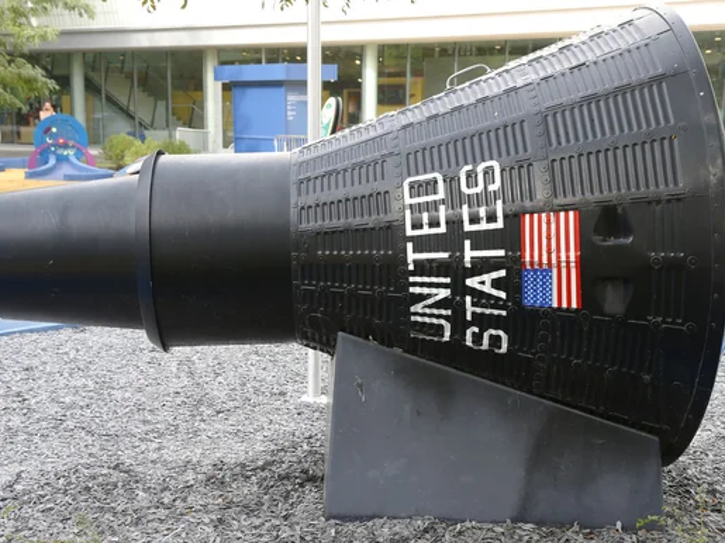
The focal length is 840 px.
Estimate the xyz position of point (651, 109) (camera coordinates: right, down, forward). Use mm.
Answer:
(871, -491, 2547)

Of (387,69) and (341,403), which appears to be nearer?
(341,403)

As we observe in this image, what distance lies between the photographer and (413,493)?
9.26 ft

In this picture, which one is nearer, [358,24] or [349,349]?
[349,349]

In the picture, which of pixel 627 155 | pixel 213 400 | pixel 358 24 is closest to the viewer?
pixel 627 155

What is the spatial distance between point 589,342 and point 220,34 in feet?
80.4

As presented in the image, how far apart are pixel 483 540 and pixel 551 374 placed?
22.7 inches

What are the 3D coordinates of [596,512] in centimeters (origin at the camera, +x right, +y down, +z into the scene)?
(78, 81, 282)

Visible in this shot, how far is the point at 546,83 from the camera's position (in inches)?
107

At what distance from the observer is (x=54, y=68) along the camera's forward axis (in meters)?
29.4

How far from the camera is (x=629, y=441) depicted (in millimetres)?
2770

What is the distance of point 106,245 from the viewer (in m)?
2.87

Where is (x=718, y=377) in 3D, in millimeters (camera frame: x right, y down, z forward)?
(2088, 623, 4953)

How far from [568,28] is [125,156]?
11.4 metres

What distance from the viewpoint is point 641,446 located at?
9.08ft

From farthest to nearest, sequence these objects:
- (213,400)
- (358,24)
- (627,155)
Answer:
(358,24) → (213,400) → (627,155)

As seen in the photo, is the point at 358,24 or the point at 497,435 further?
the point at 358,24

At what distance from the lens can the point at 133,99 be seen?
95.7 feet

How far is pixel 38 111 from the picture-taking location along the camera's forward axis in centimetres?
3080

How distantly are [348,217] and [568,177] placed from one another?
719 millimetres

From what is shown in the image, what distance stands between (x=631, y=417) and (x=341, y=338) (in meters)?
0.98

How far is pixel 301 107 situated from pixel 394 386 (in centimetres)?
1755

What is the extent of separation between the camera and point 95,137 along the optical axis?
29976 millimetres
